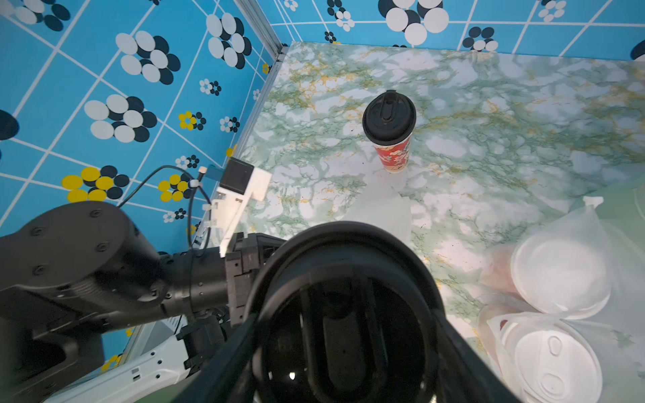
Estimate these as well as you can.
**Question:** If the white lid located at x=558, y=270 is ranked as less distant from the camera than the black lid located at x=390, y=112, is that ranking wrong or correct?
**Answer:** correct

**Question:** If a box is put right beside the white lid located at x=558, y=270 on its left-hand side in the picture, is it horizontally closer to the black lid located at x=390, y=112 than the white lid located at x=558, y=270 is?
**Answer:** yes

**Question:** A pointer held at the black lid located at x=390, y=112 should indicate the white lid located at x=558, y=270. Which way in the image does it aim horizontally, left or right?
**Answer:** right

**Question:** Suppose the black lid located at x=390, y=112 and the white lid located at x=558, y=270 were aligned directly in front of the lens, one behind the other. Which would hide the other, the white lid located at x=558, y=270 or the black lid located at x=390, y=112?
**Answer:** the white lid

